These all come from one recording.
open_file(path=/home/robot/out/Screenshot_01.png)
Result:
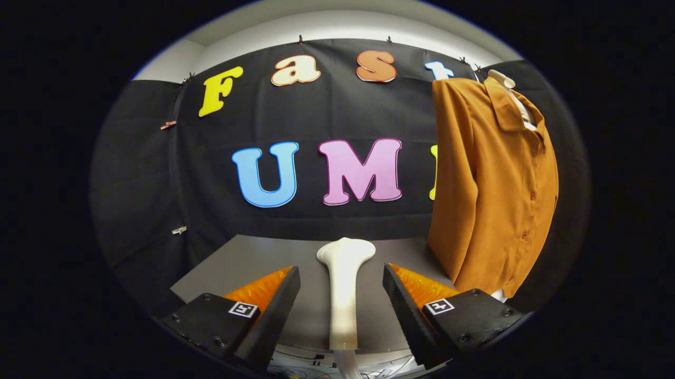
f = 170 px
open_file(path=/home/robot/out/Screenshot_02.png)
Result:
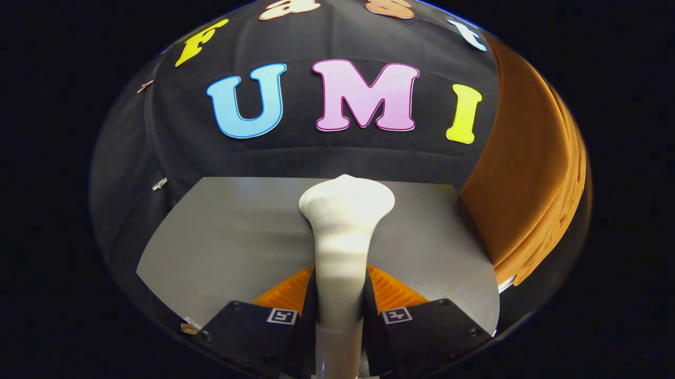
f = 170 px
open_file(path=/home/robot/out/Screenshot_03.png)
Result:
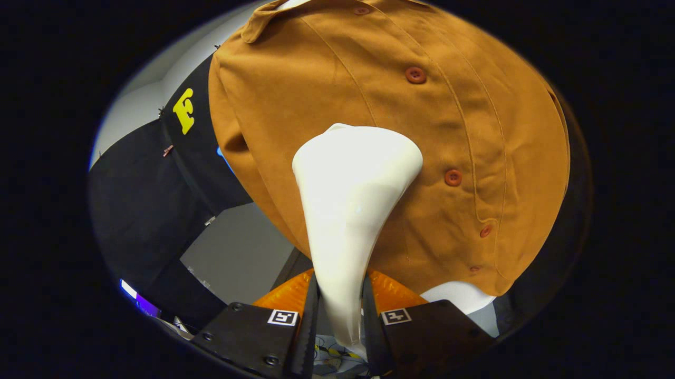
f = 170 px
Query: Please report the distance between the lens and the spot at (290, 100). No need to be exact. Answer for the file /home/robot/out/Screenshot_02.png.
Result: about 484 millimetres
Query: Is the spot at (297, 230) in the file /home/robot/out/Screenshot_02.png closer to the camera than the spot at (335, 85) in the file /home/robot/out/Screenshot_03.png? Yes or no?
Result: no
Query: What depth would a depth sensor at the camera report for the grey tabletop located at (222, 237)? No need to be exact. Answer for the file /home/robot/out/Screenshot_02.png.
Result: about 196 millimetres
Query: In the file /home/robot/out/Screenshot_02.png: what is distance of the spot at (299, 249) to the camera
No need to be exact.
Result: about 188 millimetres
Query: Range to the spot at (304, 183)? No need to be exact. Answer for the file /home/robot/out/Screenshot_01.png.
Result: about 753 millimetres
